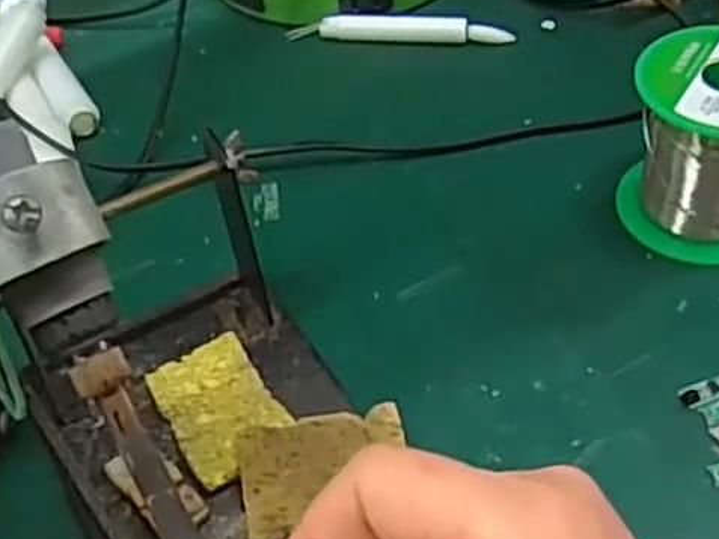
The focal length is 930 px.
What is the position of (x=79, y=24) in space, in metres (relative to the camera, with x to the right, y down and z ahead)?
(-0.158, -0.138, 0.524)

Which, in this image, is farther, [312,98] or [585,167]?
[312,98]

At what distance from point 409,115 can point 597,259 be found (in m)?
0.13

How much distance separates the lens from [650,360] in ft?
1.14

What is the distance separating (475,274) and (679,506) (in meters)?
0.12

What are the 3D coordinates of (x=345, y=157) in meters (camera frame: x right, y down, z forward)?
(-0.006, -0.053, 0.435)

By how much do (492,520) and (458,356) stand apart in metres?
0.17

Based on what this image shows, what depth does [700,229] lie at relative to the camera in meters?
0.38

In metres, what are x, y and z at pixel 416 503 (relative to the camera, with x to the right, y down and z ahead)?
(0.012, 0.050, 0.200)

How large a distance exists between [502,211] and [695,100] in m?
0.09

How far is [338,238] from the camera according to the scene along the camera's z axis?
40.2cm

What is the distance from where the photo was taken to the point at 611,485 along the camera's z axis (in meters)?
0.32

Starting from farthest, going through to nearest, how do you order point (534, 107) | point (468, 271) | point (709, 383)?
point (534, 107) → point (468, 271) → point (709, 383)

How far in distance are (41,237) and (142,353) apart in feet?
0.56

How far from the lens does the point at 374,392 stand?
348mm

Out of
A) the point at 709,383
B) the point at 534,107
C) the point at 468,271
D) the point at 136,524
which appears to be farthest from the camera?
the point at 534,107

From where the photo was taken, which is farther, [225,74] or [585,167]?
[225,74]

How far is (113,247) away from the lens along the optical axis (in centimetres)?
41.0

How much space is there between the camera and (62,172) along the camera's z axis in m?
0.20

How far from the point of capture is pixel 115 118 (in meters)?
0.47

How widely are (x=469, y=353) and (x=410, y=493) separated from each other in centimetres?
16.2

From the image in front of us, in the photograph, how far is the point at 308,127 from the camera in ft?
1.47
